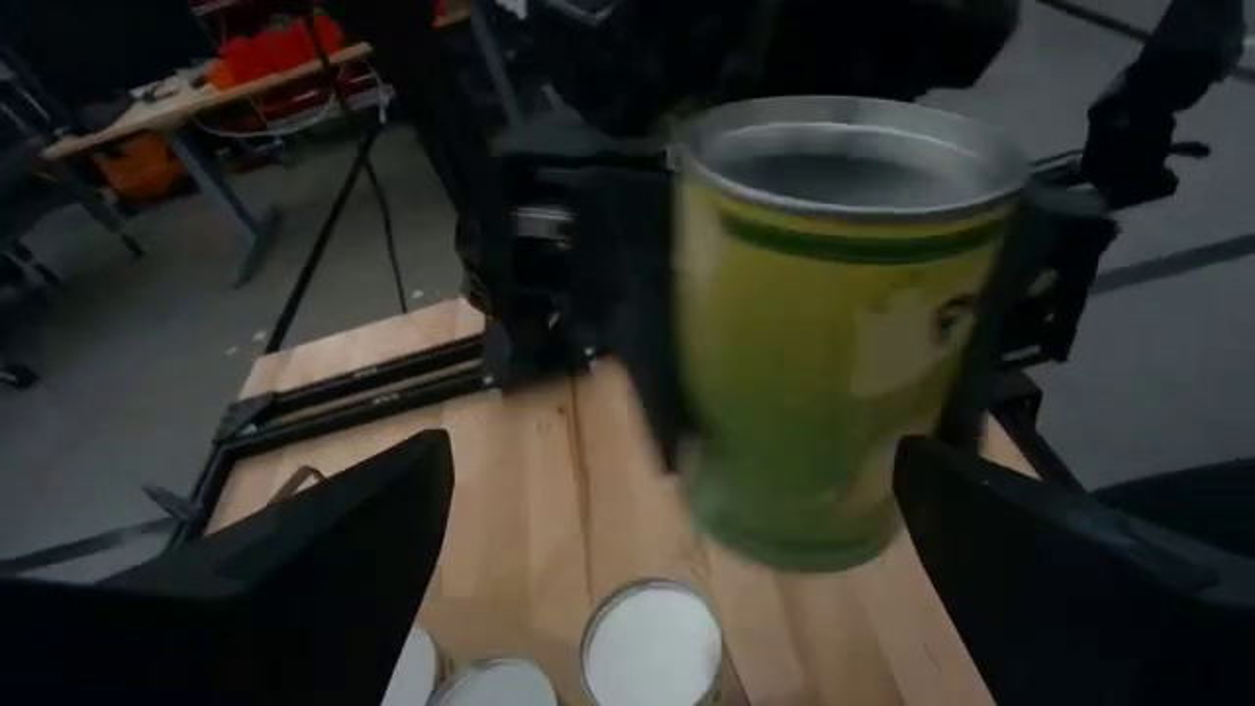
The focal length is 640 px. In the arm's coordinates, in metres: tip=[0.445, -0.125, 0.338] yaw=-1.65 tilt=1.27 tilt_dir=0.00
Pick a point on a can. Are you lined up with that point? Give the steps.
Can: pixel (799, 332)
Spot straight below the gripper: below the picture
Error right in the picture ≈ 0.024 m
Error up in the picture ≈ 0.028 m
Picture right, in the arm's axes = (cos(yaw), sin(yaw)) = (cos(-1.65), sin(-1.65)) = (-0.079, -0.997)
Picture up, in the arm's axes = (-sin(yaw), cos(yaw)) = (0.997, -0.079)
Move = error right * picture right + error up * picture up = 0.024 * (-0.079, -0.997) + 0.028 * (0.997, -0.079) = (0.026, -0.026) m
New position = tip + move = (0.445, -0.125) + (0.026, -0.026) = (0.471, -0.151) m
Length of the move = sqrt(0.026^2 + (-0.026)^2) = 0.037 m
Lined up (within 0.02 m)? 0.037 >= 0.02, so no
